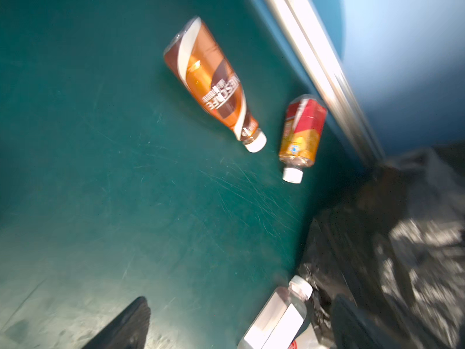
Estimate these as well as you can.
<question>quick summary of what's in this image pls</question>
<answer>Several labelled plastic drink bottles lie on a dark green surface next to a shiny black plastic bag and a metal-edged blue panel.</answer>
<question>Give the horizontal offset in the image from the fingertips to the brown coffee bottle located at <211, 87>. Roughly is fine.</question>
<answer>Left by 3 cm.</answer>
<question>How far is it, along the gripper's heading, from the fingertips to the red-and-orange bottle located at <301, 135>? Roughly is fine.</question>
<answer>25 cm.</answer>
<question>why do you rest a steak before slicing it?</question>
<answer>Resting lets the juices settle so less runs out when you cut it.</answer>
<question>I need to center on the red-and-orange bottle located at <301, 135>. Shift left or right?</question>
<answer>Right.</answer>
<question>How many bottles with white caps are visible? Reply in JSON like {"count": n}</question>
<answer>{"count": 3}</answer>
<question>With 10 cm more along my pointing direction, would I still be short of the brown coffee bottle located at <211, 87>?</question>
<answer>Yes.</answer>
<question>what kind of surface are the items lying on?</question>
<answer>Smooth dark green surface</answer>
